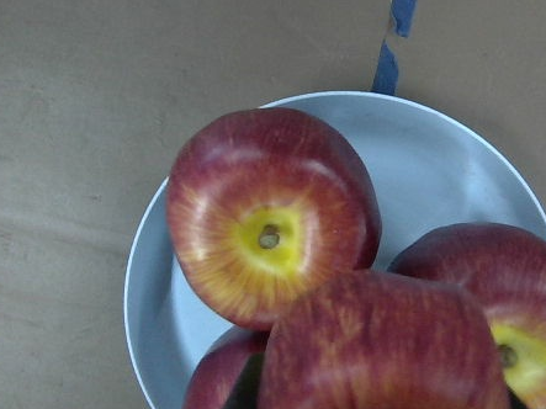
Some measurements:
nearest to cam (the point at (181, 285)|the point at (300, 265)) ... The point at (300, 265).
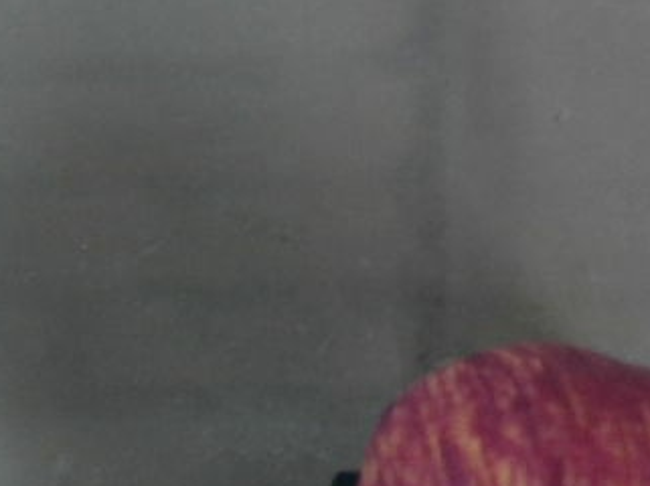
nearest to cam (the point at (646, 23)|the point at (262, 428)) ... The point at (646, 23).
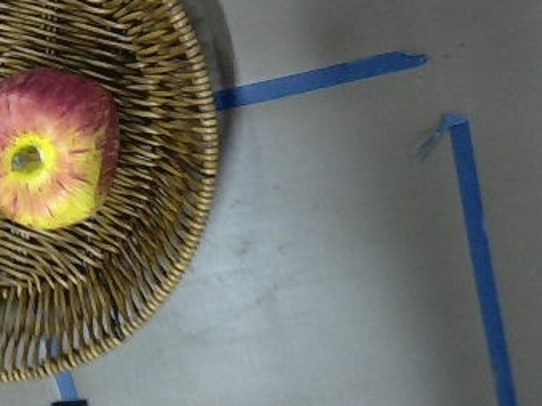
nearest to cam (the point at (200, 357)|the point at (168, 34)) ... The point at (168, 34).
